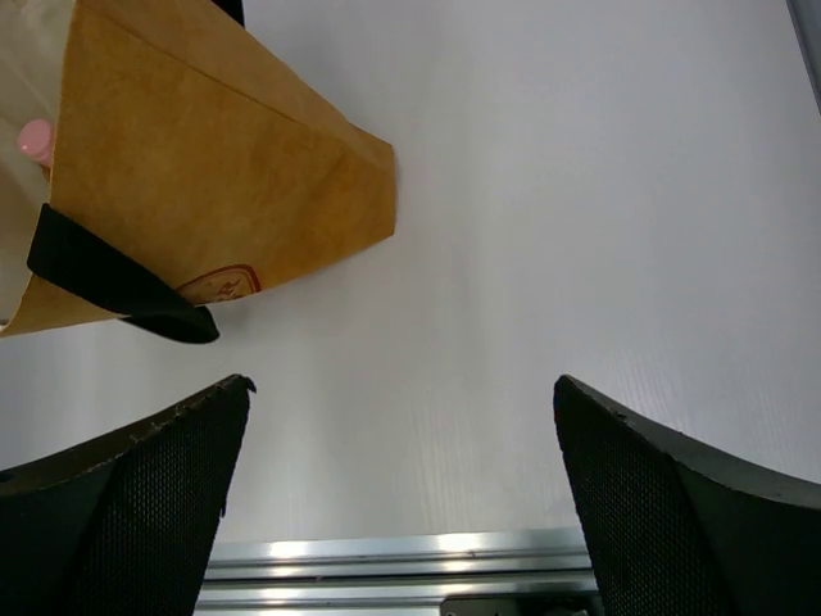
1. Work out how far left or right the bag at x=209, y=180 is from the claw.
Left by 13.2 cm
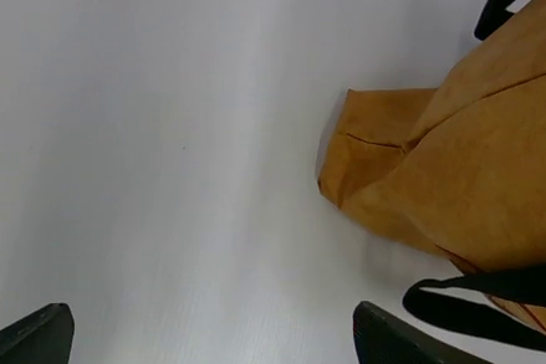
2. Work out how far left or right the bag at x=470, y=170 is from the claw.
Right by 17.6 cm
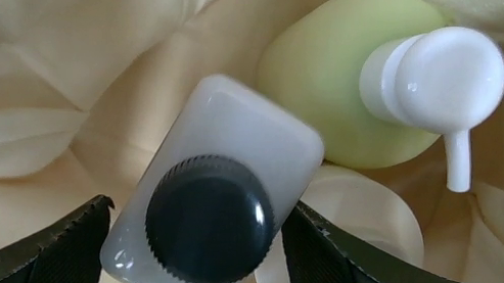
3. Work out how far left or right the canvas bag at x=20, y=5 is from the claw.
Left by 4.8 cm
